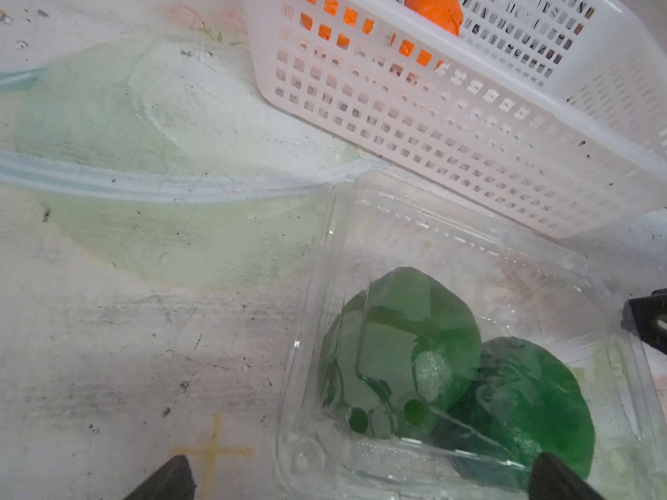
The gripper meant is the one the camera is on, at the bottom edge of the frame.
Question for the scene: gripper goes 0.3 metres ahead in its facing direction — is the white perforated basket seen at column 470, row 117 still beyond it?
No
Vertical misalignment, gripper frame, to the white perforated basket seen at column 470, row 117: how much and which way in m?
0.077 up
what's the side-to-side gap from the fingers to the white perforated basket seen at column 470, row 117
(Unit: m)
0.063 to the right
